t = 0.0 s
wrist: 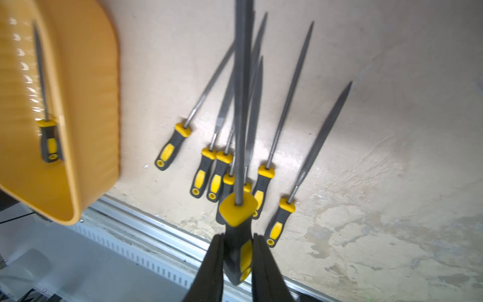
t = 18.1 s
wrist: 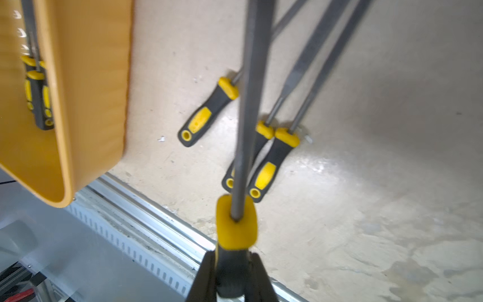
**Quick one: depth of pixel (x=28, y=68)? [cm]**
18.7 cm from the camera.

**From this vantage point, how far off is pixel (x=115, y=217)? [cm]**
25.6 cm from the camera.

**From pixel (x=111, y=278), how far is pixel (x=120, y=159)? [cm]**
27.9 cm

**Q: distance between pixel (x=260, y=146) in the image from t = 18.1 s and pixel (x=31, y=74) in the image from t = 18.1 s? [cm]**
Best guess: 24.1 cm.

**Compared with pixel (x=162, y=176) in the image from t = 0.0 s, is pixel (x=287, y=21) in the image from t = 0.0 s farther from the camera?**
Nope.

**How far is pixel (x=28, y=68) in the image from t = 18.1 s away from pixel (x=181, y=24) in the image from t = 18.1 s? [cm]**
About 18.5 cm.

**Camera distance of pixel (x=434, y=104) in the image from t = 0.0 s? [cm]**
Approximately 12.1 cm.

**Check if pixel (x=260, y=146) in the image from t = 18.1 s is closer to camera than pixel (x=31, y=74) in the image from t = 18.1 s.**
Yep.

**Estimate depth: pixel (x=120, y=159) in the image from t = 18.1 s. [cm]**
Roughly 19.9 cm.

